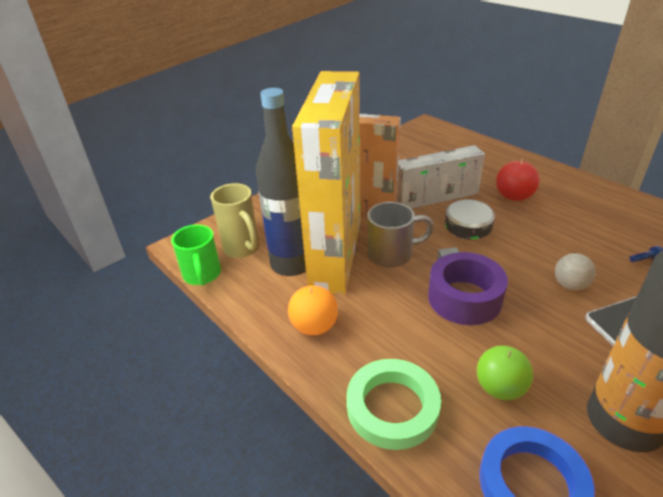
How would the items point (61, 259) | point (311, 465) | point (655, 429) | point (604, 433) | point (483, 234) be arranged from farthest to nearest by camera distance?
point (61, 259) > point (311, 465) > point (483, 234) > point (604, 433) > point (655, 429)

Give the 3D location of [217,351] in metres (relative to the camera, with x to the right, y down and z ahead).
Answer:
(-0.383, 0.345, 1.687)

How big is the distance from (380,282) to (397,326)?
0.326ft

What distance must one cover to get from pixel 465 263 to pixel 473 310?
0.309 feet

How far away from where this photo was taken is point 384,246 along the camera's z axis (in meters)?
0.82

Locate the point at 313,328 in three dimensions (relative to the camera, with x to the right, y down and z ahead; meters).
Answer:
(-0.025, 0.112, 0.704)

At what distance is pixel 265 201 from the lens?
2.491 ft

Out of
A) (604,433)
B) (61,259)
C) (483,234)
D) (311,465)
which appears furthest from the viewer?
(61,259)

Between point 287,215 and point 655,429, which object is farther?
point 287,215

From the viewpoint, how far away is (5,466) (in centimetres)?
68.0

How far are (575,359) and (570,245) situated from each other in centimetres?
25.9

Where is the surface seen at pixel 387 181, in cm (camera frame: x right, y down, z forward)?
(10.3, -12.2, 91.8)

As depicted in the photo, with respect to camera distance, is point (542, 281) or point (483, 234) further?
point (483, 234)

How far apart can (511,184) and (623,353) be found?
0.47 meters

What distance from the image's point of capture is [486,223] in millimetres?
879

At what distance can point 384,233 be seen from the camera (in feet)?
2.65

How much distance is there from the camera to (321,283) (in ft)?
2.61

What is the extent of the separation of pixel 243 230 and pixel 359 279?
0.21 metres

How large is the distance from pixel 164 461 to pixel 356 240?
3.021ft

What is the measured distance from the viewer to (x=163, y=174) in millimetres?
2636

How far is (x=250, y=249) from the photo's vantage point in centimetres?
85.6

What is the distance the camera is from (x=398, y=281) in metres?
0.82
